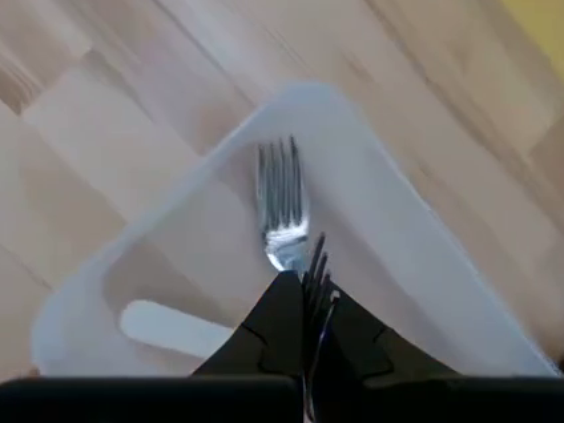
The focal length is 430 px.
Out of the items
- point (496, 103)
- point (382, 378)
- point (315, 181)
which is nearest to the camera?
point (382, 378)

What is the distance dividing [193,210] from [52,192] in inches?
2.39

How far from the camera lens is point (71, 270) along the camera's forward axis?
184mm

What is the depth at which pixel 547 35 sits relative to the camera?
241 mm

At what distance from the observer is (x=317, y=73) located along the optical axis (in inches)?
8.21

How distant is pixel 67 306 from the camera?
18.4 cm

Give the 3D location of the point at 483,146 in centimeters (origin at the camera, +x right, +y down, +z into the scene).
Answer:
(10.7, -3.4, 23.5)

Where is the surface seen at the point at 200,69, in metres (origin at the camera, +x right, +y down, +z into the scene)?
(-0.037, -0.064, 0.194)

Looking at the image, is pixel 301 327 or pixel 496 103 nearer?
pixel 301 327

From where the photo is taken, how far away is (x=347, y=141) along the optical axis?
0.703ft

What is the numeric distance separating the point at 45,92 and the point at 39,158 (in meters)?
0.028

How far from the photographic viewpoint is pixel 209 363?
0.063 metres

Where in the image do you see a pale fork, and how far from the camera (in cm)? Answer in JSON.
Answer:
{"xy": [282, 216], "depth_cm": 20.1}

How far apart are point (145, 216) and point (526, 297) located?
0.211m

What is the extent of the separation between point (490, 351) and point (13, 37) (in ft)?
0.919

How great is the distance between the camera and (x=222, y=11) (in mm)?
195

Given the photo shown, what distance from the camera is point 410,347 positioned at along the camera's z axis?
6.8cm

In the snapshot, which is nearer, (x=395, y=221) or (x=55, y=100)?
(x=55, y=100)
